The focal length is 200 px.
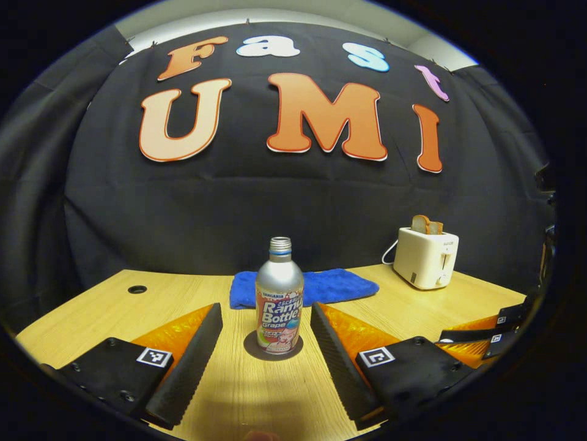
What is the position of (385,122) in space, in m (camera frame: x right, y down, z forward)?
(0.326, -0.370, 0.531)

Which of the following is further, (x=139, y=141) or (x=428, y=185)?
(x=428, y=185)

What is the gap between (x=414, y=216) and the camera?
539 mm

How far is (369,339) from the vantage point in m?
0.091

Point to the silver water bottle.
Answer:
[279, 294]

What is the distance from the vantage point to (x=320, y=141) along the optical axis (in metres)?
0.483

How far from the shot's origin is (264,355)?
207mm

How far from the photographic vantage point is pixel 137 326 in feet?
0.709

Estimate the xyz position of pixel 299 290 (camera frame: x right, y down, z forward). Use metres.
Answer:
(0.008, 0.086, 0.201)

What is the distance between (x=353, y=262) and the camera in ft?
1.989

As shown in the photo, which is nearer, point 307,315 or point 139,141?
point 307,315

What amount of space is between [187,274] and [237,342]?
0.346 m

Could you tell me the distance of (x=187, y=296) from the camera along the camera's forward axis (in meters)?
0.372

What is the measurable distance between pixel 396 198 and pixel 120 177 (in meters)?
0.872

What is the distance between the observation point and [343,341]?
0.092m

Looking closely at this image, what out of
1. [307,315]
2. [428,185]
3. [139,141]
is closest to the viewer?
[307,315]

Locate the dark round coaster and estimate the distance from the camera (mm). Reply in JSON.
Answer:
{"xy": [253, 350], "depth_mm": 216}

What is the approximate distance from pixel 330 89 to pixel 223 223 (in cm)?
56.4

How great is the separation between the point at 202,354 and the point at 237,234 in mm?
431
